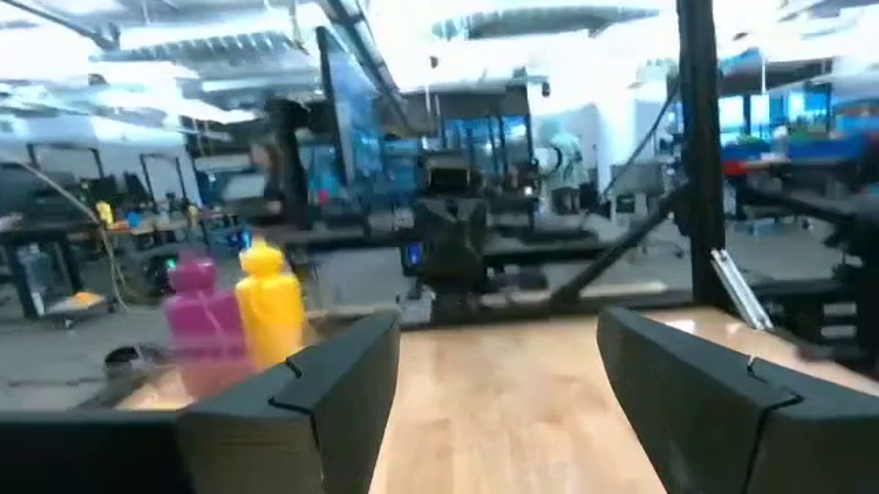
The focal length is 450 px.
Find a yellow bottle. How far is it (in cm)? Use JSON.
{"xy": [267, 290], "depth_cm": 59.6}
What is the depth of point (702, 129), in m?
0.68
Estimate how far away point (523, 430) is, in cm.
43.8
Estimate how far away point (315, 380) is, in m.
0.07
